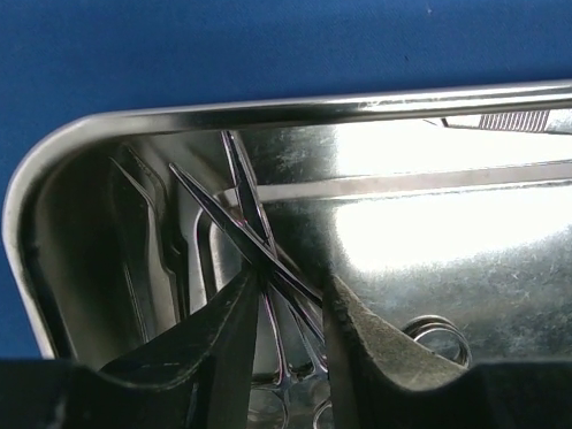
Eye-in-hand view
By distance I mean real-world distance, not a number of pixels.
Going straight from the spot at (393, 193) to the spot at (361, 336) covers 7 centimeters.
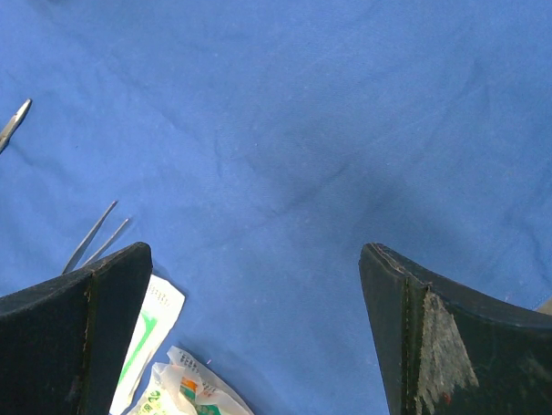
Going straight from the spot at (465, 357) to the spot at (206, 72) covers 25 centimeters.
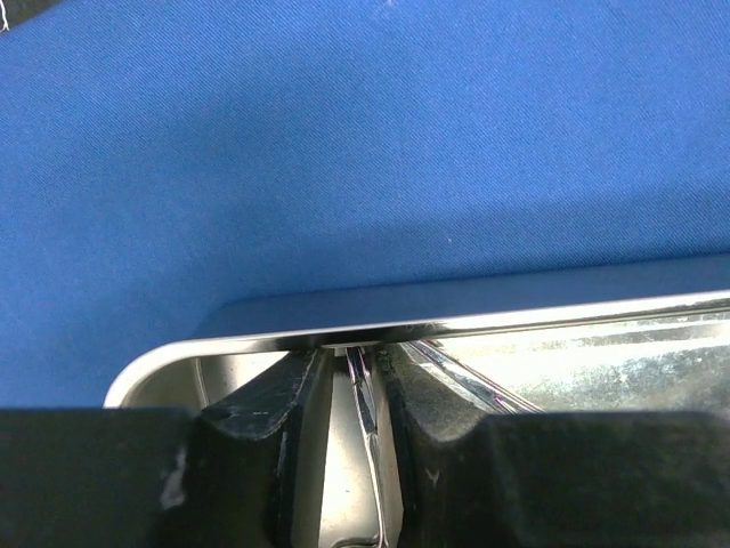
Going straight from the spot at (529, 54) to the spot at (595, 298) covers 7 centimeters.
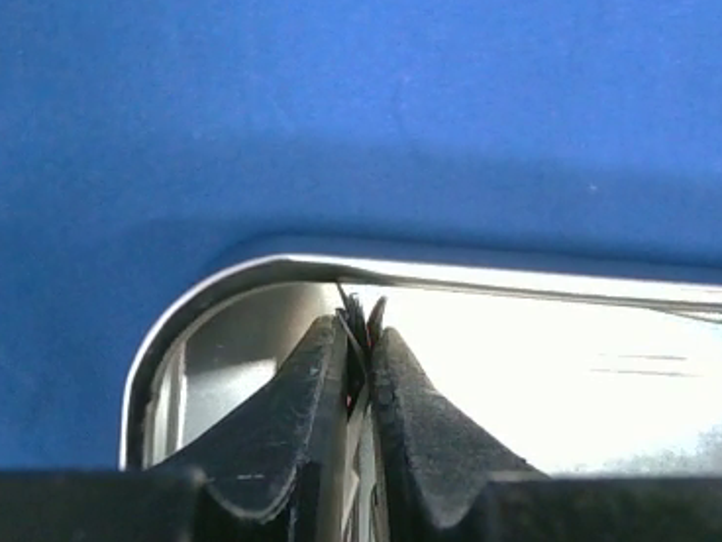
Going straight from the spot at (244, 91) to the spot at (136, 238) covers 4 centimeters.
